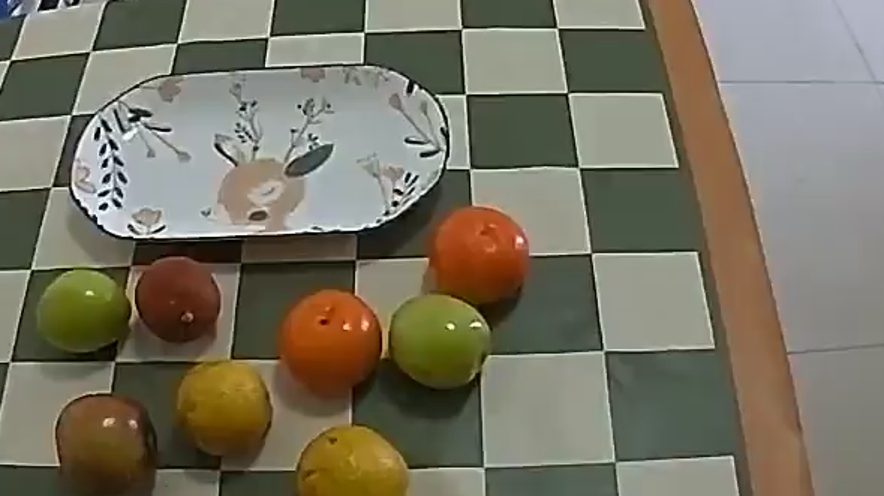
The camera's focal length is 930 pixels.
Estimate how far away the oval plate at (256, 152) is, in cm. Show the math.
True size ≈ 28.0 cm
Edge pixels: (72, 165), (448, 141)
Apparent size = sqrt((448 - 72)^2 + (165 - 141)^2) = 377 px
Distance from the camera = focal length * true size / apparent size = 930 * 28.0 / 377 = 69.1 cm
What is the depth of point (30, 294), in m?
0.625
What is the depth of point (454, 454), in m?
0.552
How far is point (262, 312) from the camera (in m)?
0.610
